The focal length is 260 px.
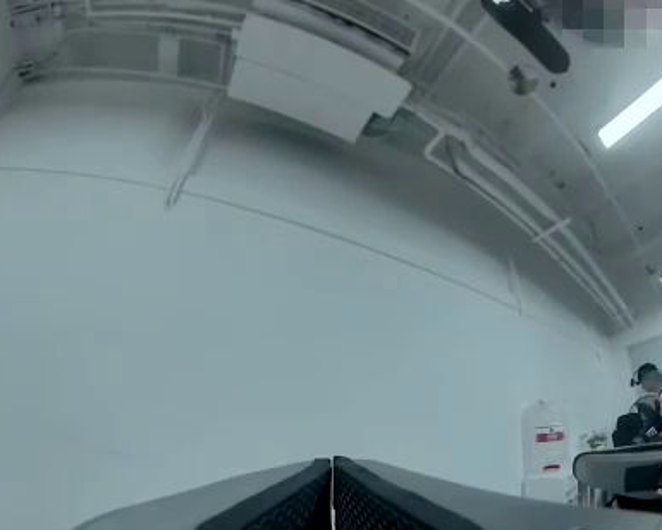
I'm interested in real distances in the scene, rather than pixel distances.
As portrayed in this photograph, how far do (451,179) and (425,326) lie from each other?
184.1cm

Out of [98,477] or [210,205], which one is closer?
[98,477]

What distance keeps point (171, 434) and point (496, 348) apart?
6.360 ft

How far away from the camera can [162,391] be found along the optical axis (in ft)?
2.404

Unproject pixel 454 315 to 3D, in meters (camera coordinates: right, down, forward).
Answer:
(0.787, 0.296, 1.542)

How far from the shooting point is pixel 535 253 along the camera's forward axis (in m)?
2.813

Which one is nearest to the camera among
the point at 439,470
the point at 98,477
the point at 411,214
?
the point at 98,477

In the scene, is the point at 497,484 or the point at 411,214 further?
the point at 411,214

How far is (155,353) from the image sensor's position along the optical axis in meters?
0.792

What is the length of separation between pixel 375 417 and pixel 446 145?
184.9 centimetres

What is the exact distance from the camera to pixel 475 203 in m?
2.560

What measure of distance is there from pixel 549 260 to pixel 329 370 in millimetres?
3587

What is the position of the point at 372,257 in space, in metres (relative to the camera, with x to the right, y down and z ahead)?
(0.233, -0.047, 1.486)

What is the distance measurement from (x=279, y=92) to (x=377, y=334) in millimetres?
1502

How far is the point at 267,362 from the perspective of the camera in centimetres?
94.2

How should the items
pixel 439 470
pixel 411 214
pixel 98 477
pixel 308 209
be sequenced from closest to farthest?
pixel 98 477 < pixel 439 470 < pixel 308 209 < pixel 411 214

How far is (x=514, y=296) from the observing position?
203.2 cm

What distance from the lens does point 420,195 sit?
82.97 inches

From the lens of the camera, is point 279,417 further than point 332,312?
No

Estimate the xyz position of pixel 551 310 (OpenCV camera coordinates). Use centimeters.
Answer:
(238.2, 36.6, 232.5)

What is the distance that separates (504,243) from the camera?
244.5 cm

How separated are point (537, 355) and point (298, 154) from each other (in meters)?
2.448

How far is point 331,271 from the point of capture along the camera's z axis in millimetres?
1310
